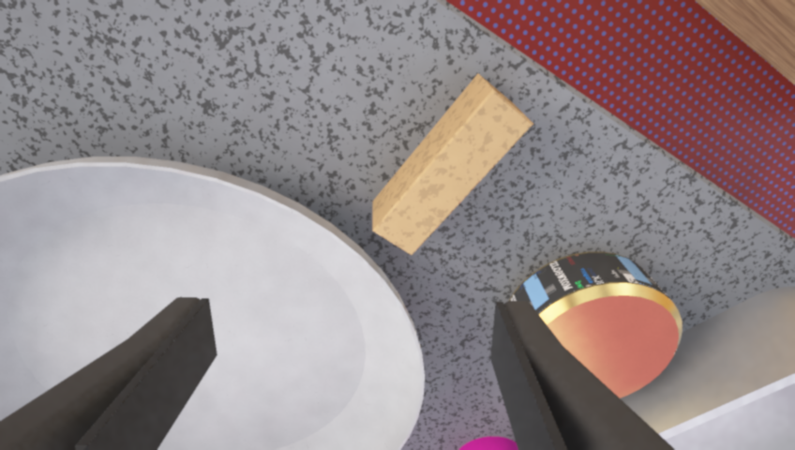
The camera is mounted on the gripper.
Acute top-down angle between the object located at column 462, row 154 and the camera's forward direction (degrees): 42
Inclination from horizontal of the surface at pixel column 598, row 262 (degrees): 90
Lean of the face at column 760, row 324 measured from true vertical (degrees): 0
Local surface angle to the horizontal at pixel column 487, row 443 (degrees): 84
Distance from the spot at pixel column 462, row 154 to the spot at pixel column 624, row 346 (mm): 135
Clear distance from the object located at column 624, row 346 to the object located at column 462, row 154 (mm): 71
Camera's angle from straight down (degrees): 30
